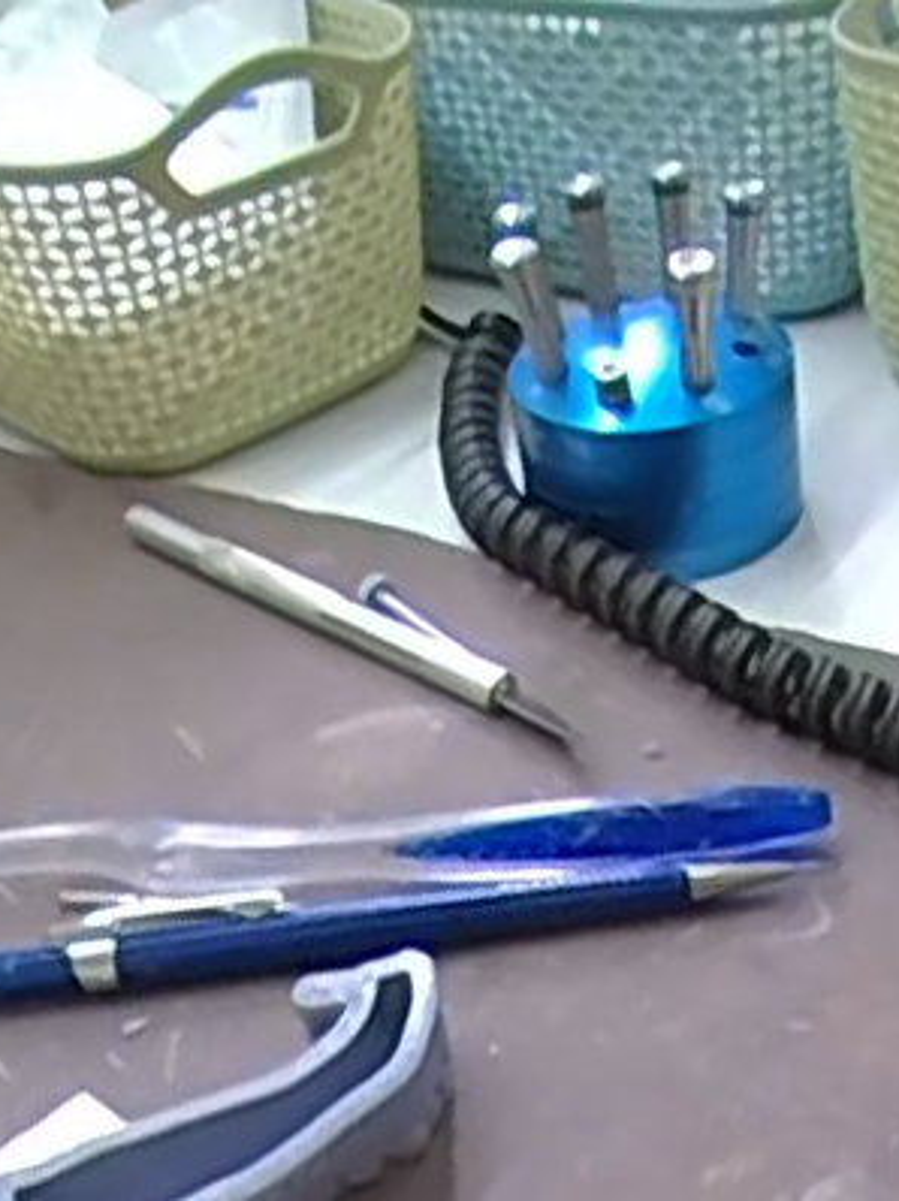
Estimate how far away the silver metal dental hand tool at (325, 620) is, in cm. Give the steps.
Edges: (124, 515), (563, 722)
True size parallel to the image plane ≈ 9.7 cm
Size in the image = √((563 - 124)² + (722 - 515)²) = 485 px
Focal length ≈ 1880 px
Distance from the camera = focal length · true size / size in the image = 1880 · 9.7 / 485 = 37.6 cm
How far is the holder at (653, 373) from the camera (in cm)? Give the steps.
Edges: (678, 162), (678, 579)
True size parallel to the image plane ≈ 8.6 cm
Size in the image = 579 - 162 = 417 px
Distance from the camera = focal length · true size / size in the image = 1880 · 8.6 / 417 = 38.8 cm
